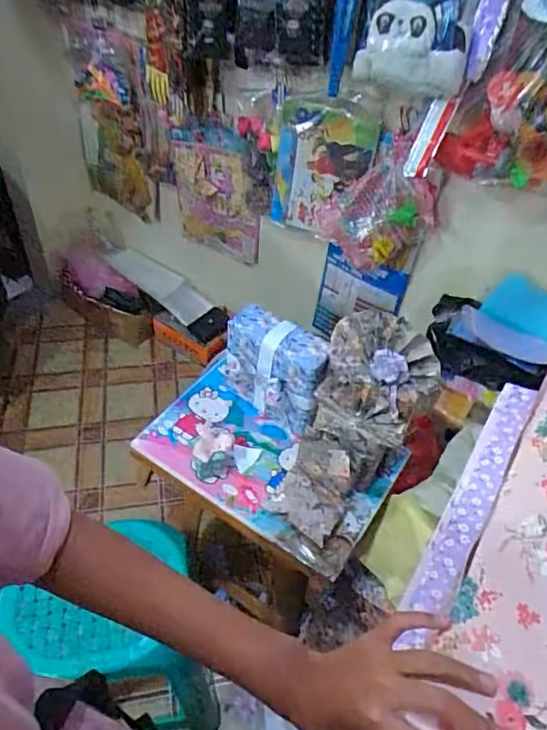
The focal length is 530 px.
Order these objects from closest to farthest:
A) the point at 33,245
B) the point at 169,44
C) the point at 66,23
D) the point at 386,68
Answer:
the point at 386,68 → the point at 169,44 → the point at 66,23 → the point at 33,245

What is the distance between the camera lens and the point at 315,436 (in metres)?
0.969

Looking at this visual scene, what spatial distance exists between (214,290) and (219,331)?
0.148m

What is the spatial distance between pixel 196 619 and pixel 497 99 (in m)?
0.912

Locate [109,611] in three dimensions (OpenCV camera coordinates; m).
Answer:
(-0.126, 0.188, 0.406)

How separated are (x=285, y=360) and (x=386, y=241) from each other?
1.438 ft

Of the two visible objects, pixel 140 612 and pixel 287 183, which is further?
pixel 287 183

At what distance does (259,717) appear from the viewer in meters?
1.187

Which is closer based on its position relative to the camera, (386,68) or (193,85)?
(386,68)

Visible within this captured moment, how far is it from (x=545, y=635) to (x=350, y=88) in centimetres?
103.3

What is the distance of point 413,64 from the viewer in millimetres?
951

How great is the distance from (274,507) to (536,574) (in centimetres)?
62.9

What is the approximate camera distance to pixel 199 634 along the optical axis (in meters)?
0.398

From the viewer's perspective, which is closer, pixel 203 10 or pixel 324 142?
pixel 203 10

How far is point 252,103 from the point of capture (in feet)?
4.072

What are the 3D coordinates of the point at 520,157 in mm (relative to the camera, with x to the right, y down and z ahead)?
(448, -376, 963)

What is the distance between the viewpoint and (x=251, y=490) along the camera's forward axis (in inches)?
40.06

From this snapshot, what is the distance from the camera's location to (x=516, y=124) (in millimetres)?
907

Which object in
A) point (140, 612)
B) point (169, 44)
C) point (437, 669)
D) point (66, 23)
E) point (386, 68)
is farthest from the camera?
point (66, 23)

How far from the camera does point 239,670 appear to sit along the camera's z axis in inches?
15.26

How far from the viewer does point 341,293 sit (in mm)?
1547

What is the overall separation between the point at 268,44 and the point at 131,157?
647mm

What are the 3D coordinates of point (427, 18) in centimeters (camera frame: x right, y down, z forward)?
(24.9, -55.8, 85.5)
